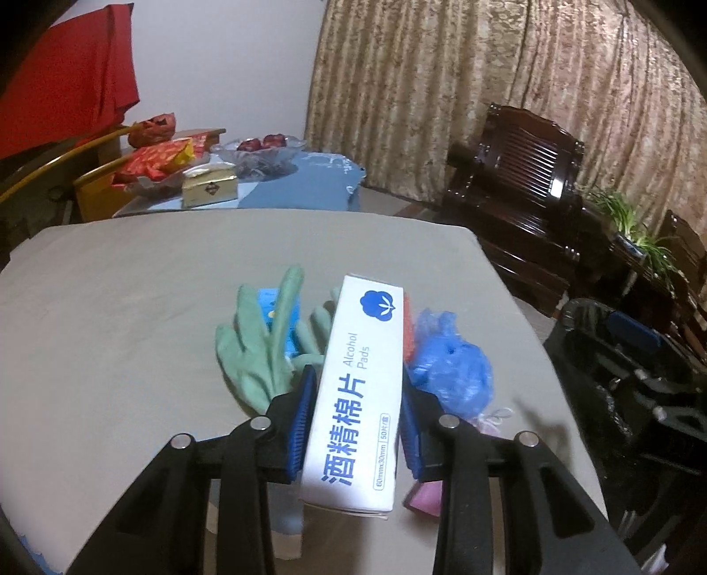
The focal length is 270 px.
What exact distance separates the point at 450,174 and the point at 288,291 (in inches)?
80.64

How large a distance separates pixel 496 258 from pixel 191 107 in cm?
196.5

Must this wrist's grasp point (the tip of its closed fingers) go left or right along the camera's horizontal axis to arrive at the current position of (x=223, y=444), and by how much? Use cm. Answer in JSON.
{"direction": "left", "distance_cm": 4.0}

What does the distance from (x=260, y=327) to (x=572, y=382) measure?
1.076 feet

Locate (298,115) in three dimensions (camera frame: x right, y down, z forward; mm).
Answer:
(-484, -1646, 1959)

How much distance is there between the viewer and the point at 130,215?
0.435 meters

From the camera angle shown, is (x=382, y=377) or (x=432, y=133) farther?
(x=432, y=133)

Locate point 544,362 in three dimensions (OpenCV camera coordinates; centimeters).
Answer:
(23.3, 7.4, 26.4)

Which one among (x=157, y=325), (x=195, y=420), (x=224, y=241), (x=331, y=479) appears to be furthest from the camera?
(x=224, y=241)

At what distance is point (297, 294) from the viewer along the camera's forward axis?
208 millimetres

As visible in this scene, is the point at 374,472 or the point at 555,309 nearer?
the point at 374,472

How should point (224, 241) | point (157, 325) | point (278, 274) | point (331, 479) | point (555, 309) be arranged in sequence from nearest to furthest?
point (331, 479) → point (157, 325) → point (278, 274) → point (224, 241) → point (555, 309)

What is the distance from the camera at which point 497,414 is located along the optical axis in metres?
0.211

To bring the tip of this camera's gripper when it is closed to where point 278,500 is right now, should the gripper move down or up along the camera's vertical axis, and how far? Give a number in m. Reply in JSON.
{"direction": "down", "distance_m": 0.101}

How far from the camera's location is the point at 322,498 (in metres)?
0.065

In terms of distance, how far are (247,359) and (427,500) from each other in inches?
6.44

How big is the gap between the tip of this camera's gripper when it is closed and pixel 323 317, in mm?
134

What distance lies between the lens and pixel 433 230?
1.597ft

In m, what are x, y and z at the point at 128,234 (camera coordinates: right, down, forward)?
(-0.424, -0.126, 0.369)

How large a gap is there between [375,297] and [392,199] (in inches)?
81.22

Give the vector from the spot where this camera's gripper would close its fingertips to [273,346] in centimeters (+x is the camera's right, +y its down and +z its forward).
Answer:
(-5.6, -0.3, 5.2)

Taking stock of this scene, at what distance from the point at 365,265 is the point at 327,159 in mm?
654

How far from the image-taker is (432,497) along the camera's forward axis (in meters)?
0.138

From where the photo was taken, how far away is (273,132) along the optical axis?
6.051ft

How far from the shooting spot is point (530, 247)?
1.061 meters

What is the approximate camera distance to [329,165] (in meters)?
0.773

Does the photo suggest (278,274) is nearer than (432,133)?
Yes
